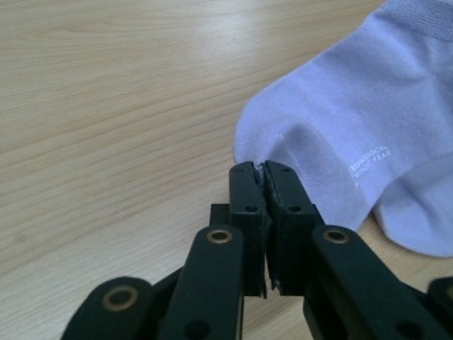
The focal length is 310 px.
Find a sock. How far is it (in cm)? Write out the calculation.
Pixel: (381, 104)
Endpoints: (338, 43), (429, 159)
Size in the image = √((429 − 338)² + (159 − 43)²) = 147 px
Real size ≈ 7.8 cm
Distance from the camera = focal length × real size ÷ size in the image = 310 × 7.8 ÷ 147 = 16.4 cm
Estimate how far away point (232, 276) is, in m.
0.060
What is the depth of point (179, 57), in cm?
25.3
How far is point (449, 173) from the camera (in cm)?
22.2
